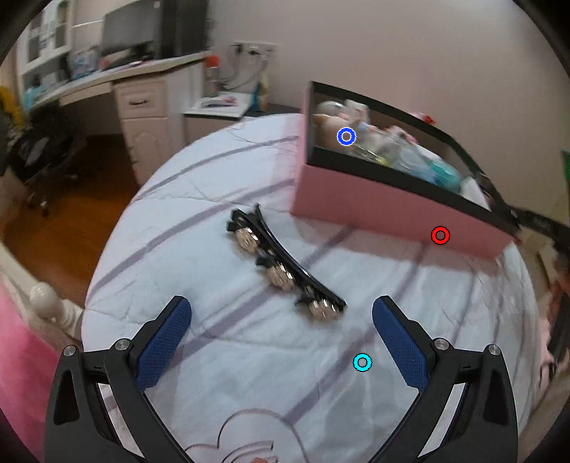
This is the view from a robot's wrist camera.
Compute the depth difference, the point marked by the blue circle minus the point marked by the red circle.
2.6 cm
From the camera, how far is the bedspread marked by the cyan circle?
10.1 cm
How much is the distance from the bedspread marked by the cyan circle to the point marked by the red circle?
13.7 cm
